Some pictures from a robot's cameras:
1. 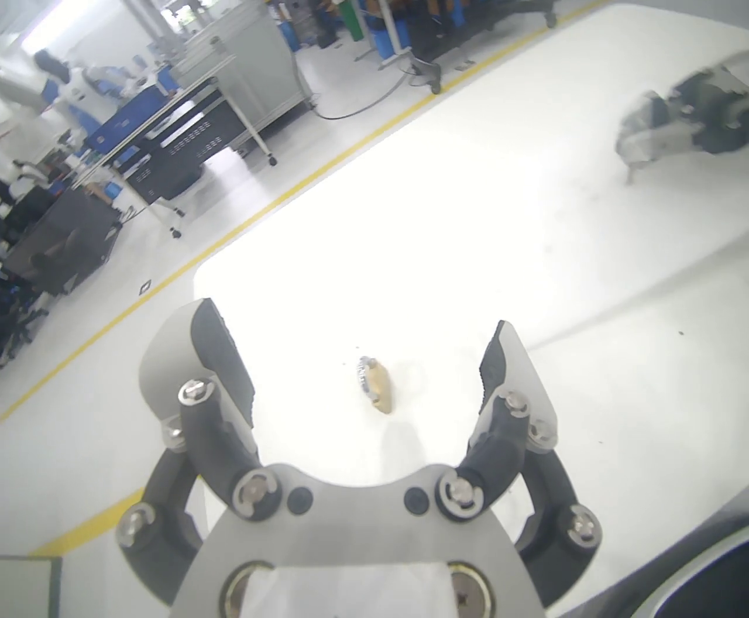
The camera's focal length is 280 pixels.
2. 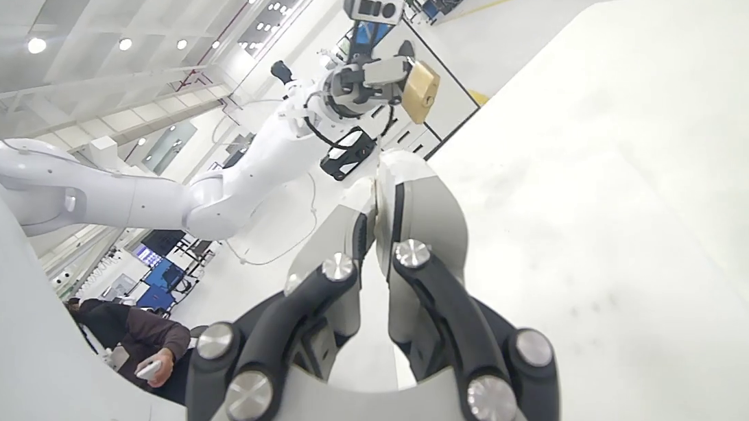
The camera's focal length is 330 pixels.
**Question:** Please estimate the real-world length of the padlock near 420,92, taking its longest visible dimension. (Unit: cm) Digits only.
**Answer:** 4.6

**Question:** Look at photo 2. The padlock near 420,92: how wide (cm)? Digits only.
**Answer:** 2.9

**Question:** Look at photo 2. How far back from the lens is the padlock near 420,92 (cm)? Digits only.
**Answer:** 27.3

